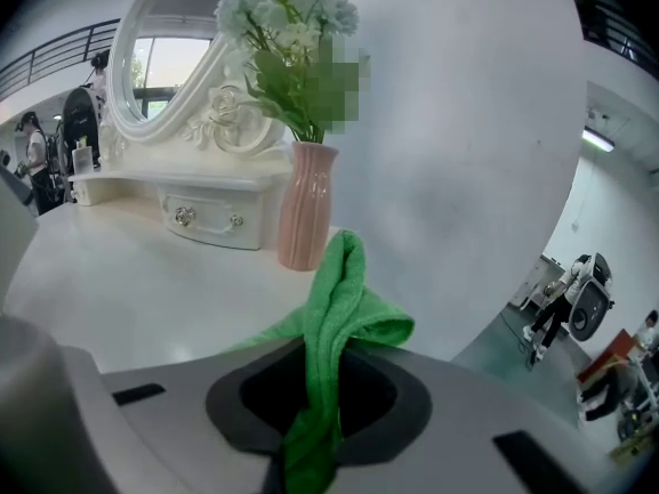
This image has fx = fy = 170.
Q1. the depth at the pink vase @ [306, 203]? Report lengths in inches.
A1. I'd say 6.1in.

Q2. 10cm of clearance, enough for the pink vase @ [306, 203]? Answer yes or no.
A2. yes

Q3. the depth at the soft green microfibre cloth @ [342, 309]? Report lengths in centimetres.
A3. Roughly 9.3cm.

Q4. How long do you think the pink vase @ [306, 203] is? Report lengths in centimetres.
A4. About 12.8cm.

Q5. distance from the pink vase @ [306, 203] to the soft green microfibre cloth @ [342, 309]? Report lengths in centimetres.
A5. Best guess: 10.3cm.

